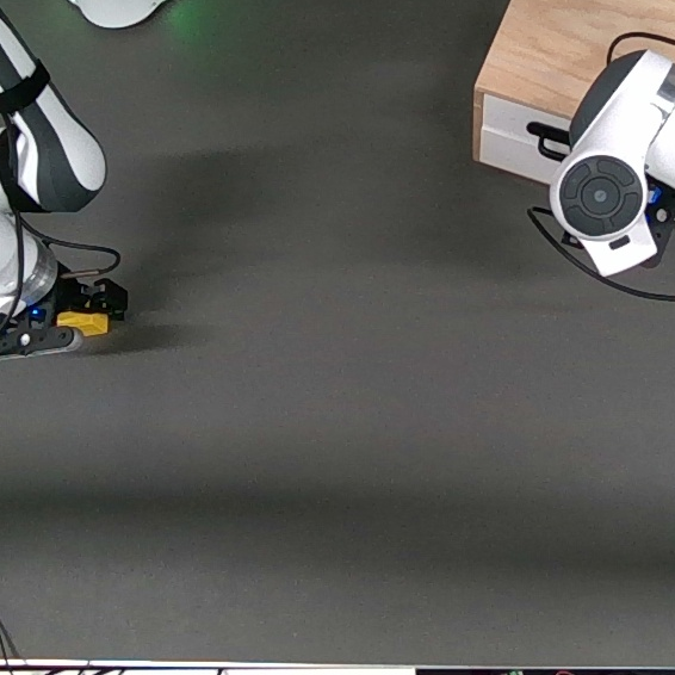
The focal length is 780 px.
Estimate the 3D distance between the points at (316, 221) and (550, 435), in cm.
44.6
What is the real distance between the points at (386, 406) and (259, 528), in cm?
22.3
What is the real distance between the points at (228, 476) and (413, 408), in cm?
25.6
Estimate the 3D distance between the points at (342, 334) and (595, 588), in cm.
45.5
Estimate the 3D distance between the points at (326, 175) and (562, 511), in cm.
57.2
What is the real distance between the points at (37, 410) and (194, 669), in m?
0.393
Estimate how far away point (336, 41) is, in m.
1.236
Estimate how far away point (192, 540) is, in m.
0.989
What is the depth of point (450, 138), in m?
1.174
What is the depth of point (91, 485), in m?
1.008
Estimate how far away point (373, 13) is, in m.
1.245
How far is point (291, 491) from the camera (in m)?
1.004
